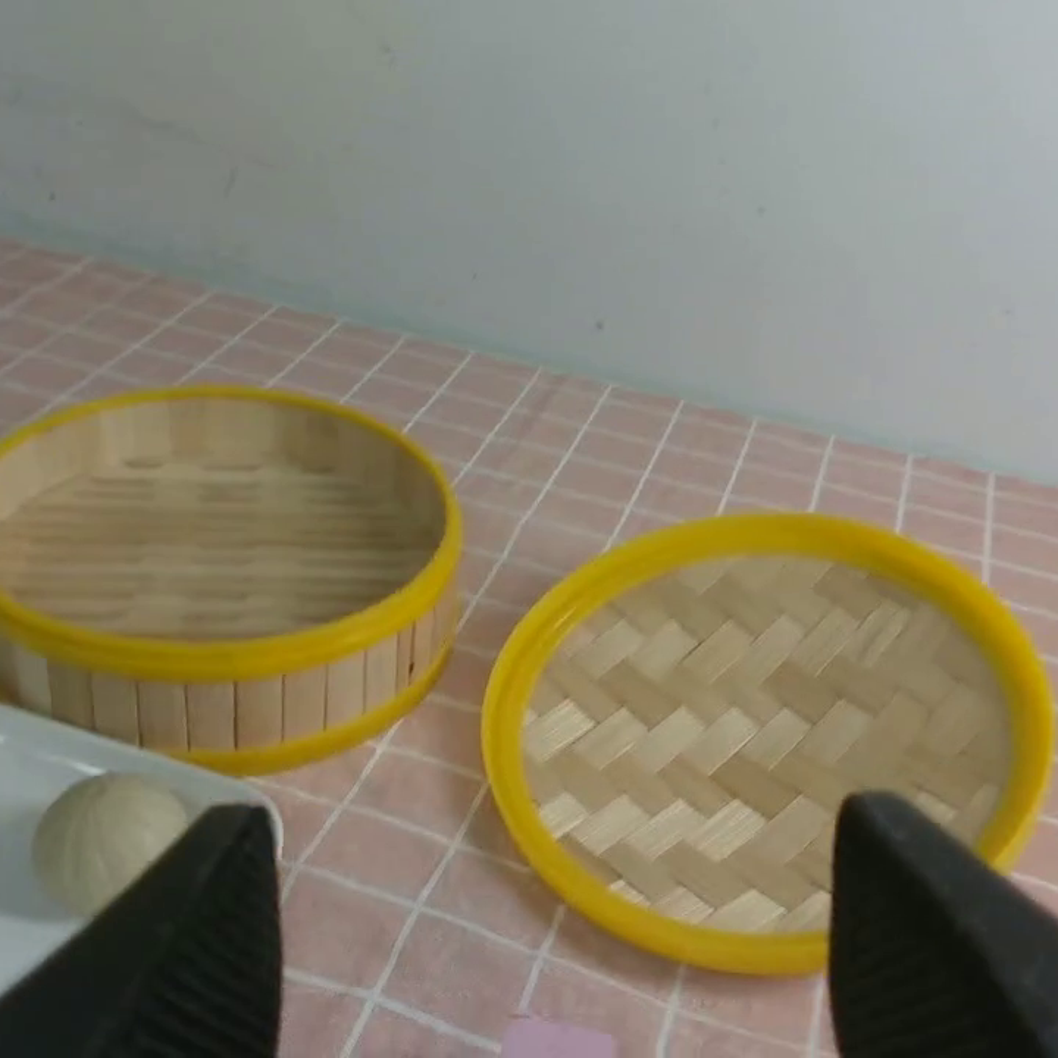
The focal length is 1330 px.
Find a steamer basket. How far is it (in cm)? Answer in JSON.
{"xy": [206, 534], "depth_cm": 64.9}
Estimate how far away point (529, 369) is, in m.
0.878
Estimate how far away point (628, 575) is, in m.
0.618
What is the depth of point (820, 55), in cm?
71.6
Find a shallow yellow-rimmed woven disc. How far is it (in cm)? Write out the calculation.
Position in the image: (767, 666)
Edges: (529, 860), (999, 605)
Apparent size = √((999 − 529)² + (860 − 605)²) = 535 px
Actual size ≈ 22.1 cm
Distance = focal length × actual size ÷ apparent size = 1330 × 22.1 ÷ 535 = 54.9 cm
